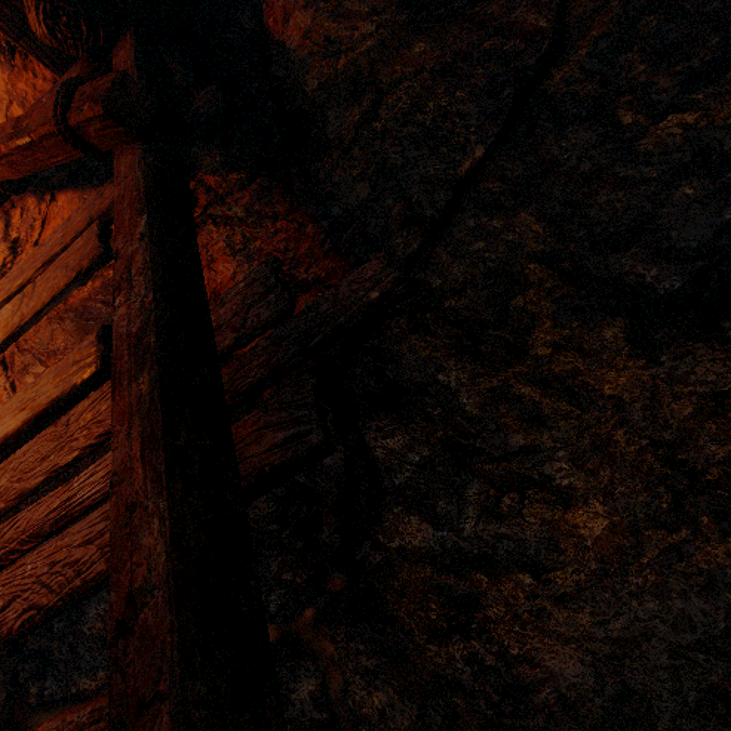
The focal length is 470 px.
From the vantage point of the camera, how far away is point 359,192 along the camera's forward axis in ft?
6.08

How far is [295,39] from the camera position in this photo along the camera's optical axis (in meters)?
2.17

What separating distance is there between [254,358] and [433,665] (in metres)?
1.08

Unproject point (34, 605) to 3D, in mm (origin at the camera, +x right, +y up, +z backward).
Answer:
(-1050, -772, -1609)

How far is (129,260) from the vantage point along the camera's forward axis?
1524 millimetres

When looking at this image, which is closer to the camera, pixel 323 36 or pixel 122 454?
pixel 122 454

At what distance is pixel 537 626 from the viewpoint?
1.26m

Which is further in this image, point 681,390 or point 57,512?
point 57,512

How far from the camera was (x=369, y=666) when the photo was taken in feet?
5.32

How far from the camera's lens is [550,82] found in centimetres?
176

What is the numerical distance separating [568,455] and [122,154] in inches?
74.9

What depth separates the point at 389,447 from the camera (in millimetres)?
1603

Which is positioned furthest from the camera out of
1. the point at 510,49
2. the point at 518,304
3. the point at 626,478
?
the point at 510,49

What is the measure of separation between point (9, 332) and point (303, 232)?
5.46 feet

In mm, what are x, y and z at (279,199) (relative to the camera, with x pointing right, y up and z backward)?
(-366, 727, -2127)

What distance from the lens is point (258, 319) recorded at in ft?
5.01

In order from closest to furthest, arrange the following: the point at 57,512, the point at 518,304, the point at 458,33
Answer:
the point at 518,304
the point at 57,512
the point at 458,33

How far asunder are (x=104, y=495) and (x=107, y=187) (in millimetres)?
1663

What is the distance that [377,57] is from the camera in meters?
2.03

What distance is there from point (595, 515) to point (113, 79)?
212 cm

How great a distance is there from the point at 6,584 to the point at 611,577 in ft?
6.47

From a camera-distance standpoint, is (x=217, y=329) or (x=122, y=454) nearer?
(x=122, y=454)

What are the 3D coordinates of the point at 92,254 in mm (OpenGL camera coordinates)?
(-1263, 519, -2342)
